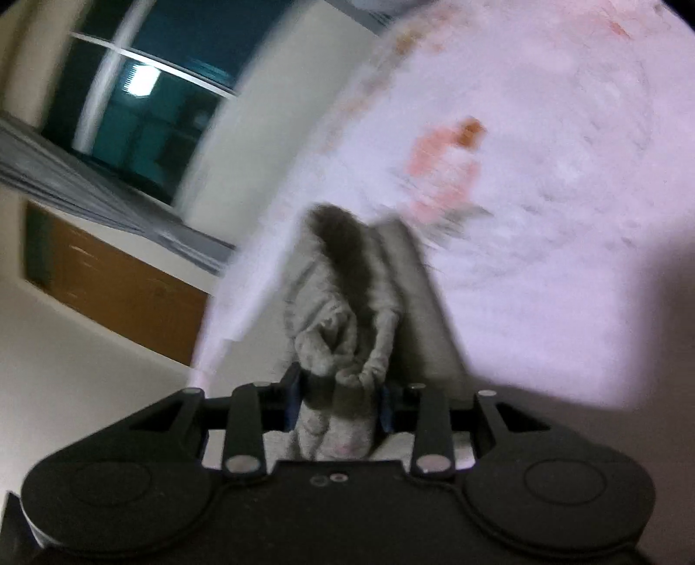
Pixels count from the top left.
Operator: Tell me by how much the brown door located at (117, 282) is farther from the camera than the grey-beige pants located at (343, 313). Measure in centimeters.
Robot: 183.1
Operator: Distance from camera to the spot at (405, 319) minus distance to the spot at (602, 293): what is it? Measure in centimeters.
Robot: 7.0
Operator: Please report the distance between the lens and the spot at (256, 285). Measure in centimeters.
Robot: 67.3
